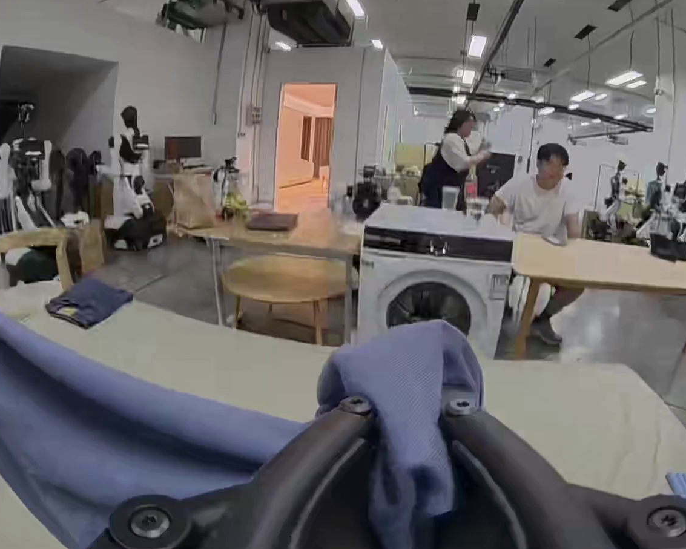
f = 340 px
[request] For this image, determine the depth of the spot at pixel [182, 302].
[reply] approx. 2.46 meters
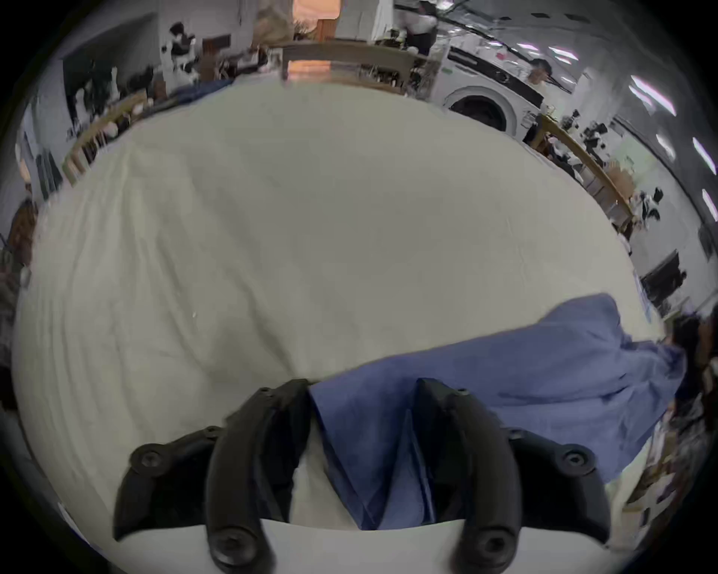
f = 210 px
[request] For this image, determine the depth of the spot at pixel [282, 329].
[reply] approx. 0.11 meters
